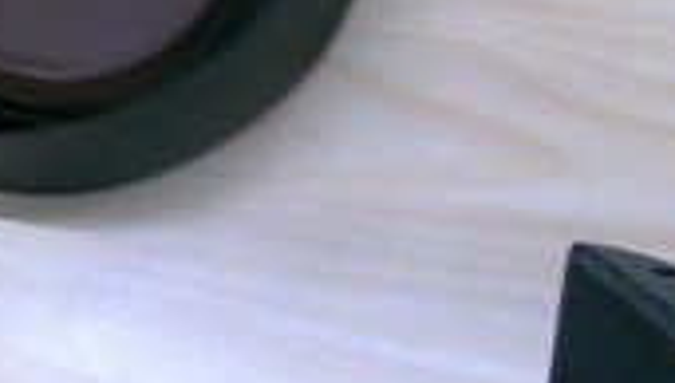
Straight-line distance, the surface at column 309, row 84 to the surface at column 325, row 163?
A: 4.6 centimetres B: 19.7 centimetres C: 9.6 centimetres D: 2.2 centimetres
D
Straight-line distance, the surface at column 13, row 33 to the surface at column 380, row 306?
A: 4.9 centimetres B: 10.7 centimetres C: 51.3 centimetres D: 23.4 centimetres
B
Straight-line distance, the surface at column 1, row 25 to the surface at column 625, row 171?
A: 23.4 centimetres B: 14.4 centimetres
B
How far from the camera would you say the surface at column 361, row 53 is?
A: 5.0 centimetres B: 21.5 centimetres C: 44.5 centimetres D: 10.4 centimetres
B
What's the depth to the surface at column 13, row 33?
A: 19.8 centimetres B: 35.4 centimetres C: 11.1 centimetres
A
At what distance from the camera does the surface at column 1, row 25 appear?
A: 28.2 centimetres B: 19.9 centimetres C: 10.0 centimetres D: 14.1 centimetres
B
Is the surface at column 380, row 306 farther from the camera than the surface at column 309, row 84, or is it the other way around?
A: the surface at column 380, row 306 B: the surface at column 309, row 84
B
